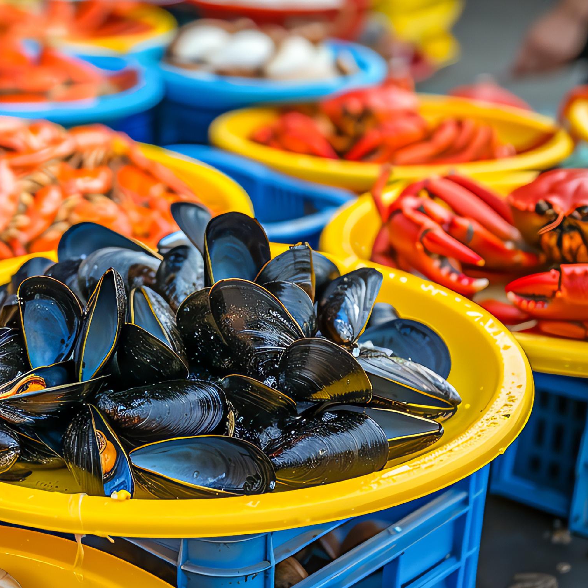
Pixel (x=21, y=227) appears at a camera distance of 93.3 centimeters.
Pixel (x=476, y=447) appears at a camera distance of 61.6 centimeters.
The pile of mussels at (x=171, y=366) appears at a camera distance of 64.2 centimeters.
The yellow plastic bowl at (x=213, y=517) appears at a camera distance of 57.8 centimeters.
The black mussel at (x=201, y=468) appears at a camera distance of 60.9 centimeters.
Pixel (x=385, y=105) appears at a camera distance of 123.8 centimeters.
